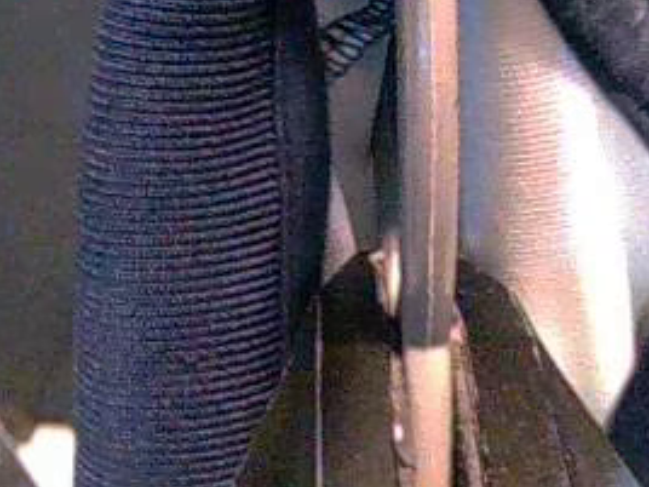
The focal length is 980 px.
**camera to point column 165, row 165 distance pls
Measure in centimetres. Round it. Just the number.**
10

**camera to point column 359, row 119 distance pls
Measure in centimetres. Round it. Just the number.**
10

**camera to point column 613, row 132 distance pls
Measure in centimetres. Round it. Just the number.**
11

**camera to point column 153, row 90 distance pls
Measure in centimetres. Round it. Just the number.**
9

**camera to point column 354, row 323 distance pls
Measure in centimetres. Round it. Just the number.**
9

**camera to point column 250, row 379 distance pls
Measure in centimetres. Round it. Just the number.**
10

